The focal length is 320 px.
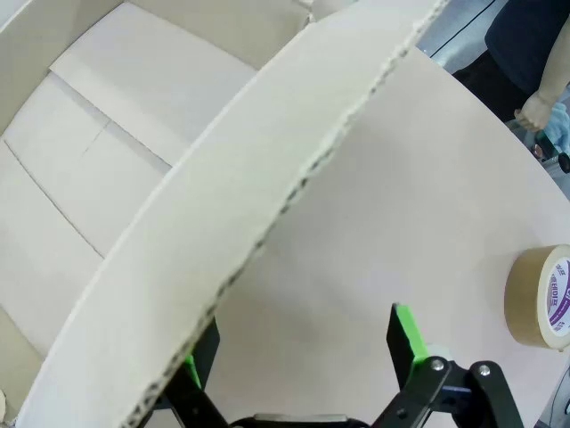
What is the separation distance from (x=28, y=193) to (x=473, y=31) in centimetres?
199.4

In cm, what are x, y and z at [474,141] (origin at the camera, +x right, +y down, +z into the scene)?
(20.0, -8.7, 30.2)

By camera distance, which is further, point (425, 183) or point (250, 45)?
point (425, 183)

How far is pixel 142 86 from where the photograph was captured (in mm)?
265

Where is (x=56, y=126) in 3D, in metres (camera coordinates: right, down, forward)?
(-0.231, -0.094, 0.250)

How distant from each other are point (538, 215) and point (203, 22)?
16.51 inches

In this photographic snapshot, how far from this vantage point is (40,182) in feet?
0.79

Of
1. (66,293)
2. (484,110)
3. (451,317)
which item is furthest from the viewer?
(484,110)

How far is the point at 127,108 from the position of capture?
260 millimetres

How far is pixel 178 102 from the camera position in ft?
0.87

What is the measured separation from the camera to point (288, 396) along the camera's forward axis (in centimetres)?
24.2

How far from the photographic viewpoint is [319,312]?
0.26 meters

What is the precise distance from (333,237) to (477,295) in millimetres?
161

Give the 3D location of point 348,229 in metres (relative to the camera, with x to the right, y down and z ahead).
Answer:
(0.050, 0.007, 0.269)

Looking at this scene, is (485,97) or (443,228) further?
(485,97)

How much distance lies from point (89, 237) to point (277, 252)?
164 mm

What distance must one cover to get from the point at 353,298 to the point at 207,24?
0.921ft

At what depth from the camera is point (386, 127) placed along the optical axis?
290 millimetres

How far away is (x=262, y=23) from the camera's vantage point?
0.714 feet

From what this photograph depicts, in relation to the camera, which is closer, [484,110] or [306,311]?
[306,311]

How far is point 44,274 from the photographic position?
22.8 centimetres

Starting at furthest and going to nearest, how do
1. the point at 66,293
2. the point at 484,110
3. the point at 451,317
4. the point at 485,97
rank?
the point at 485,97, the point at 484,110, the point at 451,317, the point at 66,293

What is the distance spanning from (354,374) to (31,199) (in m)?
0.34
